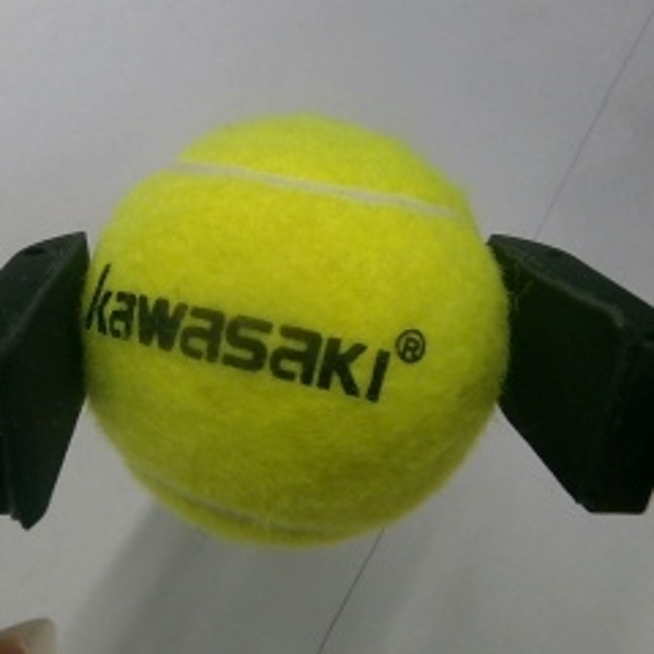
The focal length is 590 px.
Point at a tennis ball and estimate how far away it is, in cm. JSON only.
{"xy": [298, 339], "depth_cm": 8.3}
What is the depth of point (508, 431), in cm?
17.8
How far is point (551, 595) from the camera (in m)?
0.16
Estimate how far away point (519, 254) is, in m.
0.10
